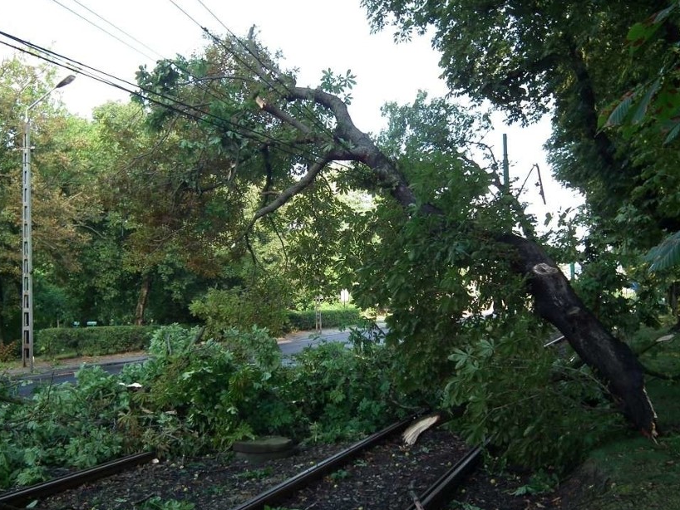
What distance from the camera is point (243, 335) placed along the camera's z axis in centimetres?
1009

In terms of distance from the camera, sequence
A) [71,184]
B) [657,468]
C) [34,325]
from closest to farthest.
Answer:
[657,468]
[71,184]
[34,325]

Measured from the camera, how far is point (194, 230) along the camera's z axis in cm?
1250

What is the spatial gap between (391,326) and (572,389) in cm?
253

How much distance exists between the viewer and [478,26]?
11.9 metres

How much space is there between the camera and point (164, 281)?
104ft

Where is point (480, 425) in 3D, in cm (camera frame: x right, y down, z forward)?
(152, 186, 662)

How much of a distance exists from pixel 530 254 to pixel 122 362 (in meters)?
19.6

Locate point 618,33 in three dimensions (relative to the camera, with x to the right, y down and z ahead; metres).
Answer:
(5.23, -4.16, 11.39)

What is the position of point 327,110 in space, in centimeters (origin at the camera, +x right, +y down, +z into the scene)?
(-27, -303, 1278)

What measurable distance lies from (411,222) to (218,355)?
377cm

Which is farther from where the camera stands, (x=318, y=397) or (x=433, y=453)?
(x=318, y=397)

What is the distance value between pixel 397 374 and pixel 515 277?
2591 millimetres

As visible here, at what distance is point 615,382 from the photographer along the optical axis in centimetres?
745

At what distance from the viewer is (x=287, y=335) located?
37.1 m

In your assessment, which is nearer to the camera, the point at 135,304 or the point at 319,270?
the point at 319,270

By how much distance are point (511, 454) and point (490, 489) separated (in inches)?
18.7

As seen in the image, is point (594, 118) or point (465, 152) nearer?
point (465, 152)

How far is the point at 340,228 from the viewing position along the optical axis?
43.0ft

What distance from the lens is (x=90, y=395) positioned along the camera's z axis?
9090 millimetres

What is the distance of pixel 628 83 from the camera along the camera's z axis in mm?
10756

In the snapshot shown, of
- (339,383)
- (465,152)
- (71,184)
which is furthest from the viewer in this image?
(71,184)

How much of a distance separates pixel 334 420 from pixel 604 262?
195 inches
